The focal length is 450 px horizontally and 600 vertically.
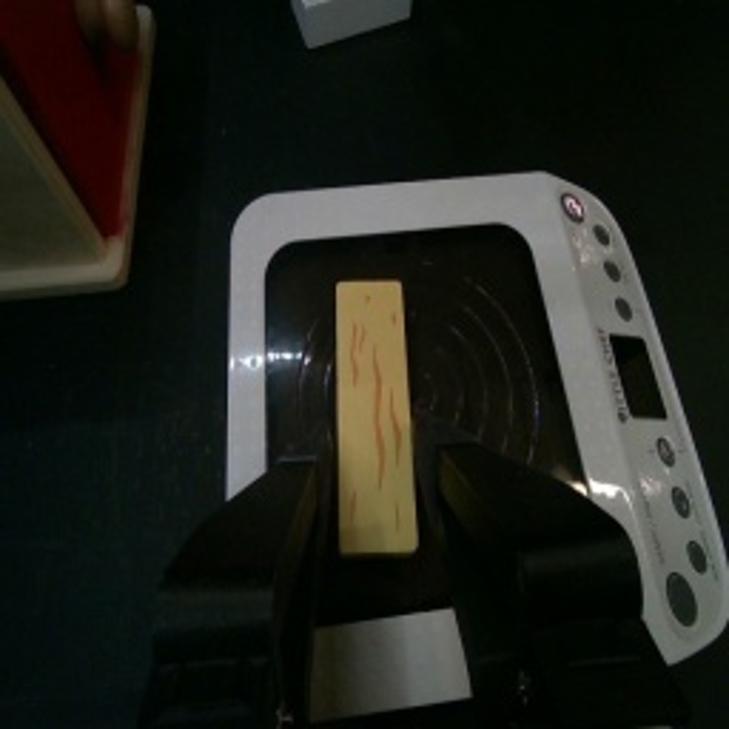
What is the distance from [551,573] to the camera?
0.072 metres

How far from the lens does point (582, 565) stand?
0.236ft

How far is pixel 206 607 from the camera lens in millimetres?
69
